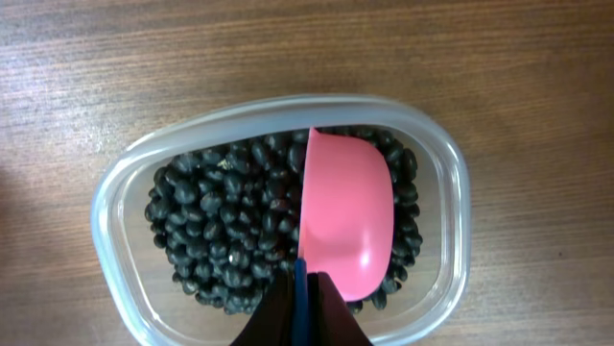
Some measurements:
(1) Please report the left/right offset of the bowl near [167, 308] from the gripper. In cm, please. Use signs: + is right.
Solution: -9.9
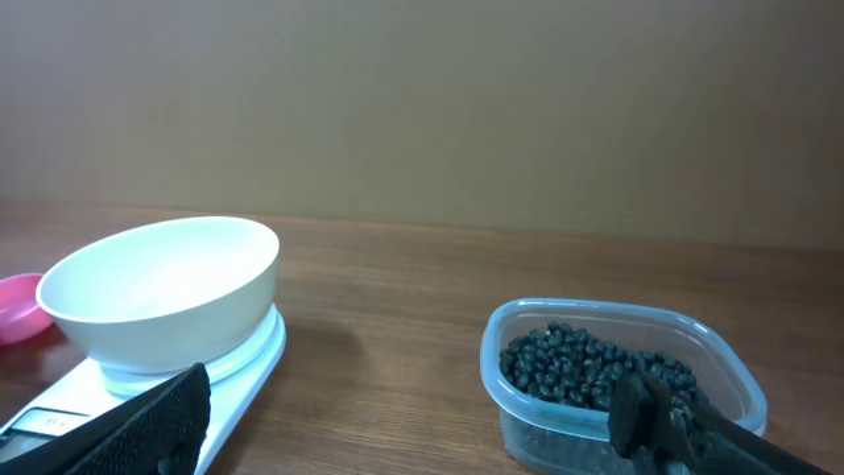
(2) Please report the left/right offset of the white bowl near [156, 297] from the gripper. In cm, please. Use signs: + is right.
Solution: -24.0
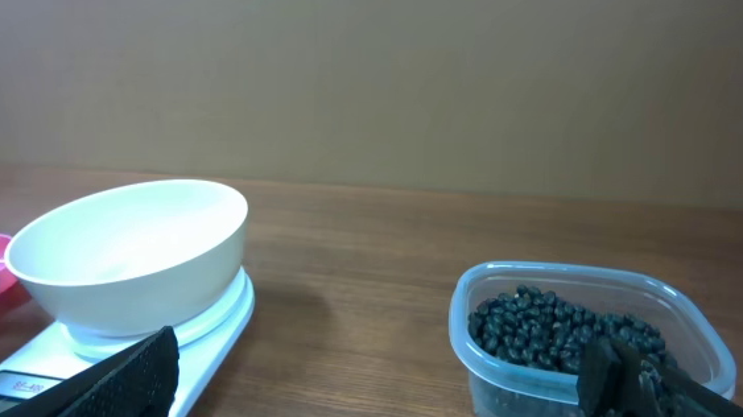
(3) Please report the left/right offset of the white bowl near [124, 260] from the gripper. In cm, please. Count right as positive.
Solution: -24.0
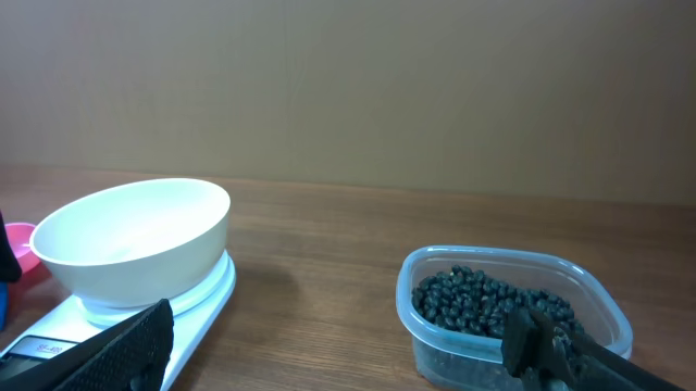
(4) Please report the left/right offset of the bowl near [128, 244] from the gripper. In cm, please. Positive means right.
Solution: -24.0
